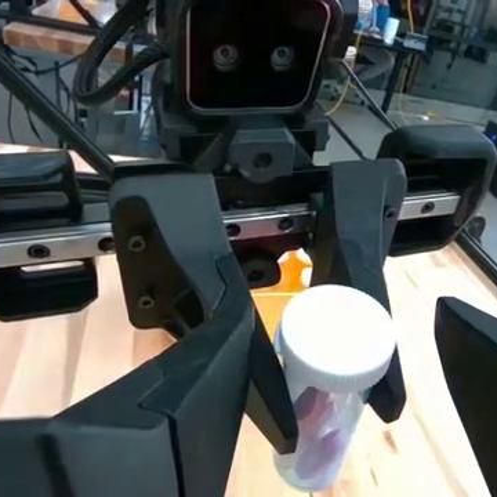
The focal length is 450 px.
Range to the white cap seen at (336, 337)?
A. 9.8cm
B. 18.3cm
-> A. 9.8cm
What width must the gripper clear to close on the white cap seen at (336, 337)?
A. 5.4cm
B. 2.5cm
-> B. 2.5cm
